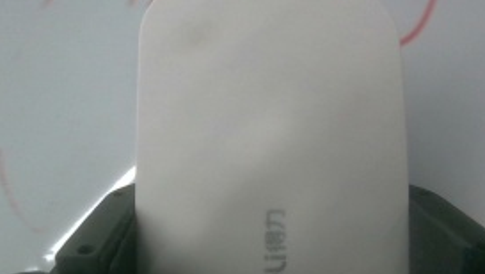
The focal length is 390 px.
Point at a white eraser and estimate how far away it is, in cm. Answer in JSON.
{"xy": [272, 193], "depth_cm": 8.8}
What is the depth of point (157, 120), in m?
0.089
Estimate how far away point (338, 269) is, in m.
0.088
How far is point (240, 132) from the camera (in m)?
0.089
